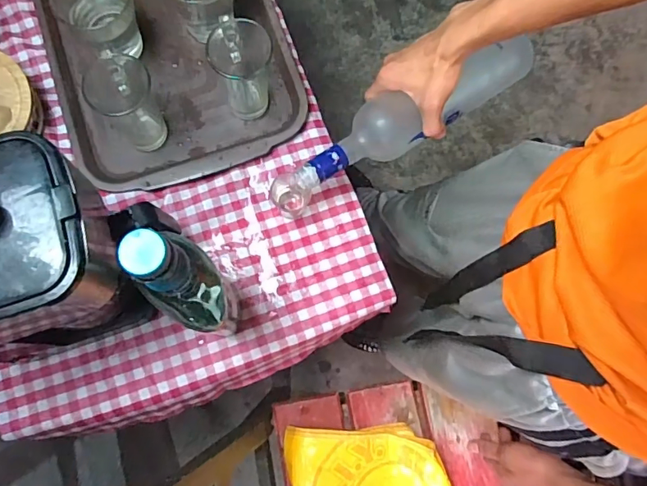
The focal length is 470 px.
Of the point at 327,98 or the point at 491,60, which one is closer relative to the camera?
the point at 491,60

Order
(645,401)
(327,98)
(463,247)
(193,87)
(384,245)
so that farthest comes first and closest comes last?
(327,98)
(384,245)
(193,87)
(463,247)
(645,401)

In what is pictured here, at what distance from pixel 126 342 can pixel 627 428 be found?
19.19 inches

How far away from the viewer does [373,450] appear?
29.60 inches

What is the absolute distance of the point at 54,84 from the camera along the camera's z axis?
602 millimetres

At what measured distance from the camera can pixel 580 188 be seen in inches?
15.96

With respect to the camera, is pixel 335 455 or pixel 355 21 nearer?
pixel 335 455

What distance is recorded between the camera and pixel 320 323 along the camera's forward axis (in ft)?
1.867

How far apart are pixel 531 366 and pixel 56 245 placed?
0.380 m

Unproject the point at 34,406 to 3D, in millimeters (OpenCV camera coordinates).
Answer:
(-330, 187, 517)

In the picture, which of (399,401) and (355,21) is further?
(355,21)

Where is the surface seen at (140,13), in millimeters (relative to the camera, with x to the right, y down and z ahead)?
(-249, -312, 626)

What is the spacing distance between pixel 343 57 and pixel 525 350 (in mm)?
1172

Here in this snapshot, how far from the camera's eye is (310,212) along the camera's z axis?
0.596m

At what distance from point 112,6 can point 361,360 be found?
0.976m

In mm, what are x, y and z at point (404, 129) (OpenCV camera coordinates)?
(90, -128, 541)

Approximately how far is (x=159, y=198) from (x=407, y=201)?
423 mm

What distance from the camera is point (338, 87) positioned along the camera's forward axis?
1371 millimetres

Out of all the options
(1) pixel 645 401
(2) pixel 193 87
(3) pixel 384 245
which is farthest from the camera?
(3) pixel 384 245

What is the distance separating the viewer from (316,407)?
0.792m

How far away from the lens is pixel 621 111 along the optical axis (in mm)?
1480

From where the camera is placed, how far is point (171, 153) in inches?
23.24

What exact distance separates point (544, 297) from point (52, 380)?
0.523m
